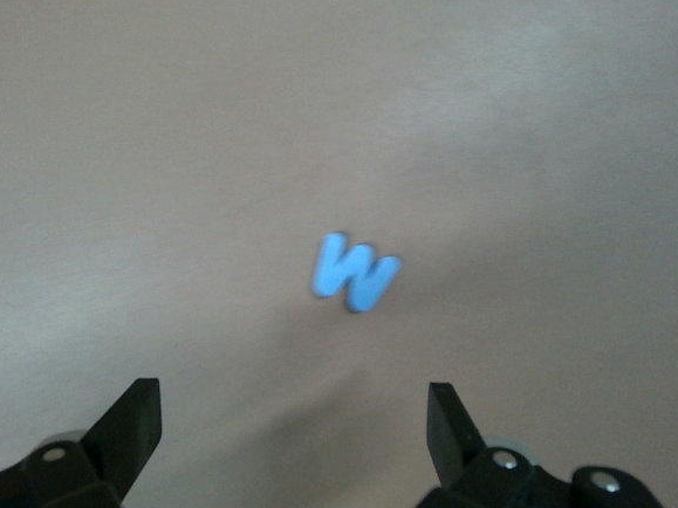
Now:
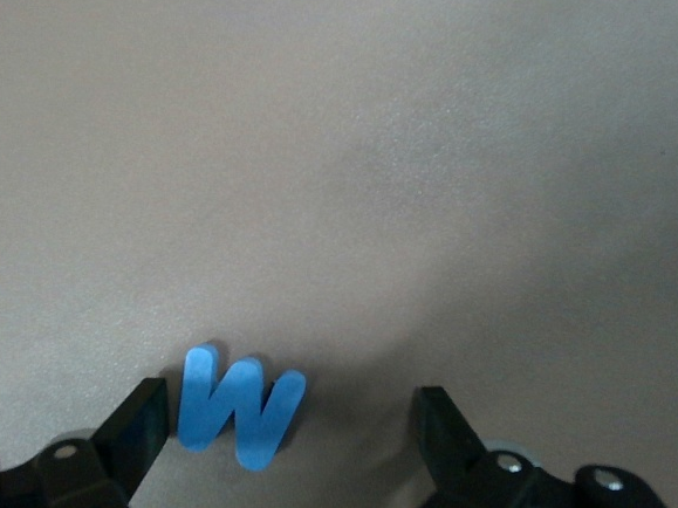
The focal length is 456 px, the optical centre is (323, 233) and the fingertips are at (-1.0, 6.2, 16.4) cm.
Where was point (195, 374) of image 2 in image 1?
[328, 249]
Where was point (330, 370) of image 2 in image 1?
[415, 259]
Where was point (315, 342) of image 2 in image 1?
[406, 240]
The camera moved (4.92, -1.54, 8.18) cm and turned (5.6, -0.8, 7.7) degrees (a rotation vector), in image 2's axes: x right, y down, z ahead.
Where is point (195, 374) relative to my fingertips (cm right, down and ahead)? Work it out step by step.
Same point in image 1: (328, 249)
Lens distortion: small
With the camera's turn undone = (328, 249) rotated by (-5.6, 0.8, -7.7) degrees = (340, 293)
Parallax in x = 340 - 195 = 145 px
Pixels from centre = 340 - 323 = 17 px
Depth = (focal length * move right - pixels from centre * move ahead) / parallax = (456 * 4.92 - 17 * 8.18) / 145 = (2243.52 - 139.06) / 145 = 2104.46 / 145 = 14.5 cm
Right of the camera = (x - centre x) * depth / focal length = (195 - 323) * 14.5 / 456 = -4.1 cm
Down from the camera = (y - centre y) * depth / focal length = (374 - 233) * 14.5 / 456 = 4.5 cm
Offset = (right, down, depth) - fingertips = (-4.1, 4.5, 14.5) - (-1.0, 6.2, 16.4) = (-3.1, -1.7, -1.9) cm
Is that point where the fingertips would close? no
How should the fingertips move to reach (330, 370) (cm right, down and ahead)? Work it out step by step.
Same point in image 1: (415, 259)
Lens distortion: small
With the camera's turn undone = (415, 259) rotated by (-5.6, 0.8, -7.7) degrees = (428, 291)
Parallax in x = 428 - 330 = 98 px
Pixels from centre = 428 - 323 = 105 px
Depth = (focal length * move right - pixels from centre * move ahead) / parallax = (456 * 4.92 - 105 * 8.18) / 98 = (2243.52 - 858.9) / 98 = 1384.62 / 98 = 14.1 cm
Right of the camera = (x - centre x) * depth / focal length = (330 - 323) * 14.1 / 456 = 0.2 cm
Down from the camera = (y - centre y) * depth / focal length = (370 - 233) * 14.1 / 456 = 4.2 cm
Offset = (right, down, depth) - fingertips = (0.2, 4.2, 14.1) - (-1.0, 6.2, 16.4) = (1.2, -2.0, -2.3) cm
Is that point where the fingertips would close? no
